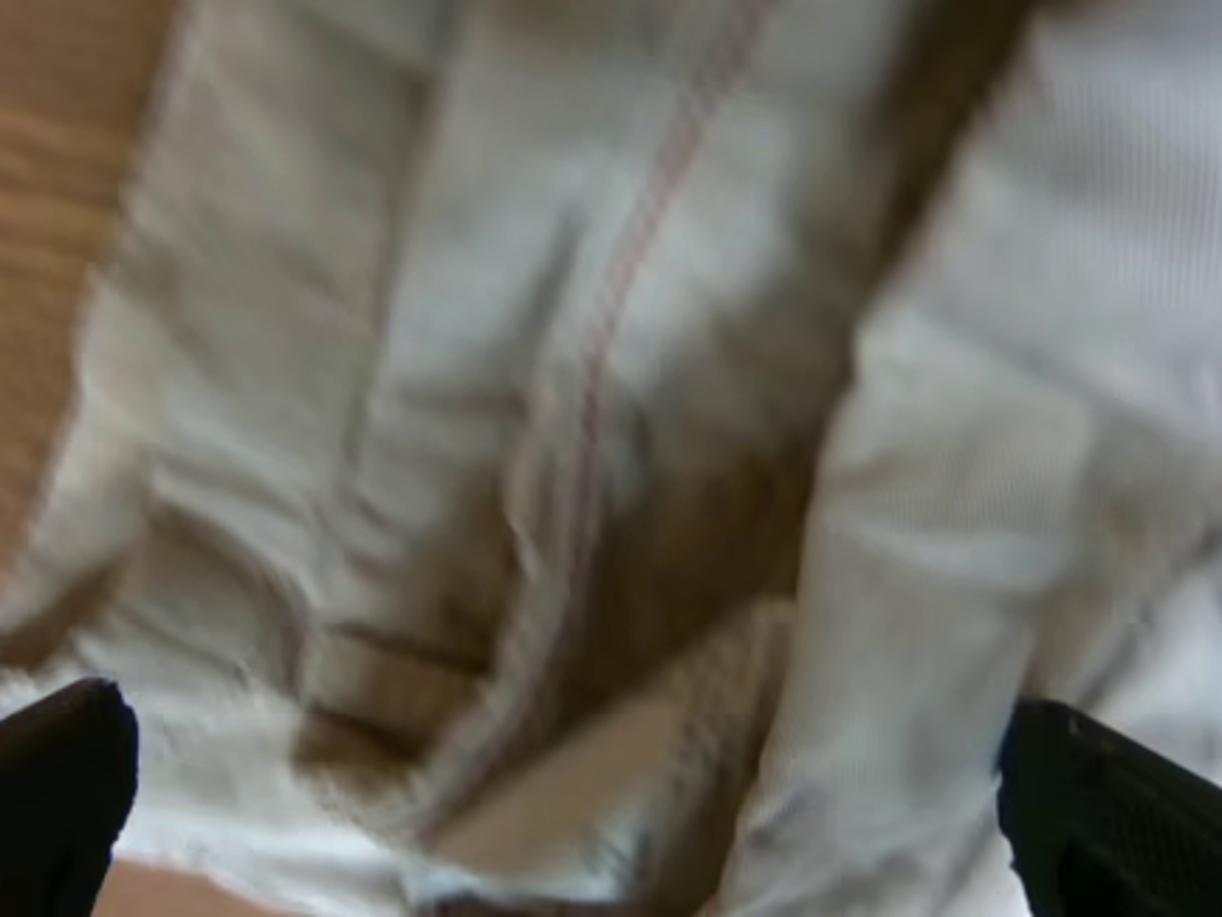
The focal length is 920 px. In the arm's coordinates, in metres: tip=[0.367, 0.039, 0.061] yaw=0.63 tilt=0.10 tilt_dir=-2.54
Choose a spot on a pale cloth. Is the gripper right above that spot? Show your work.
Pale cloth: at (416, 554)
Where the gripper would land: (606, 453)
Gap right in the picture ≈ -0.032 m
Gap up in the picture ≈ -0.022 m
Picture right, in the arm's axes = (cos(yaw), sin(yaw)) = (cos(0.63), sin(0.63)) = (0.808, 0.589)
Picture up, in the arm's axes = (-sin(yaw), cos(yaw)) = (-0.589, 0.808)
Move = gap right · picture right + gap up · picture up = -0.032 · (0.808, 0.589) + (-0.022) · (-0.589, 0.808) = (-0.013, -0.037) m
New position = tip + move = (0.367, 0.039) + (-0.013, -0.037) = (0.354, 0.002) m
Distance to move = √((-0.013)² + (-0.037)²) = 0.039 m
Lined up (within 0.02 m)? 0.039 ≥ 0.02, so no
